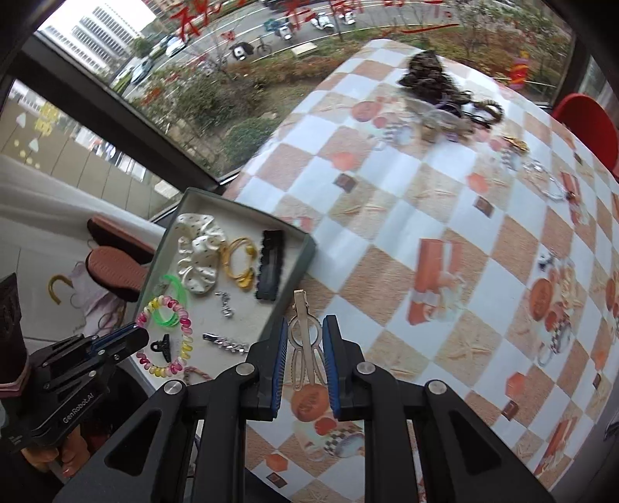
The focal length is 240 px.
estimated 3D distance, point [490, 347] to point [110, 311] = 31.4 inches
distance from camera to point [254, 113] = 63.1 inches
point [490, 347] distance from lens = 7.3 inches
